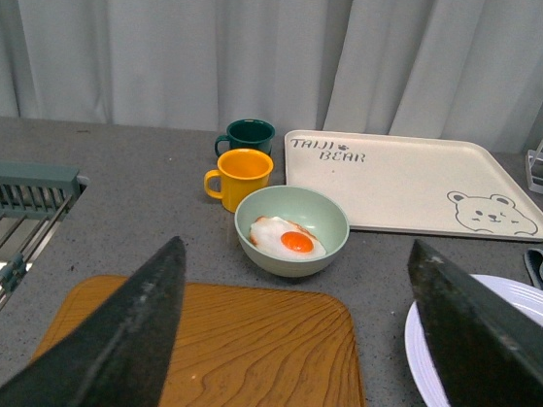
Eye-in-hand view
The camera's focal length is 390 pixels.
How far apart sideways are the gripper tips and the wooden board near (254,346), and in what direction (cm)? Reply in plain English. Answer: Looks like 1.3 cm to the left.
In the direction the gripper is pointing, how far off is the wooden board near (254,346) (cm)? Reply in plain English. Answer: That'd be 15.5 cm.
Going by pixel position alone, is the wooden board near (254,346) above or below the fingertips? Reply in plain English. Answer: In the image, the wooden board near (254,346) is below the fingertips.
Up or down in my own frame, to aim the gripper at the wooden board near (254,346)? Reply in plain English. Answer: You'd move down.
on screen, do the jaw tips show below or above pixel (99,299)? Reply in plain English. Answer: The jaw tips appear above pixel (99,299) in the picture.
